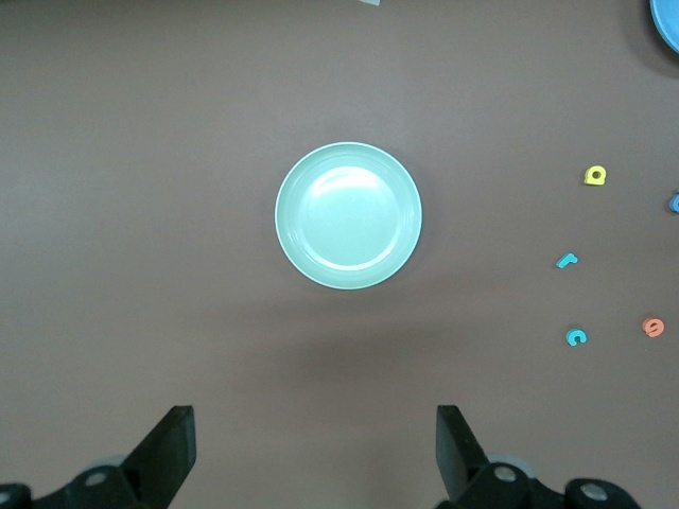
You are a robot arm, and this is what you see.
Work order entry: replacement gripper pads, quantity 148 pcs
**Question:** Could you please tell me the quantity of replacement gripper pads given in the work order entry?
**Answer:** The quantity given is 148 pcs.

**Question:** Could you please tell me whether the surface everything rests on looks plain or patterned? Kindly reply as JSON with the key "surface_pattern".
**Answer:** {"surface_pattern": "plain"}

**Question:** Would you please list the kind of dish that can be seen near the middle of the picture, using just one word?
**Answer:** Plate

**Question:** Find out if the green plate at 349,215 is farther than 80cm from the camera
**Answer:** no

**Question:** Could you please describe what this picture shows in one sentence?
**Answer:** A pale turquoise plate sits on a plain greyish-brown surface with several small colourful pieces to its right, part of a blue object in the top right corner, and two dark gripper fingers at the bottom.

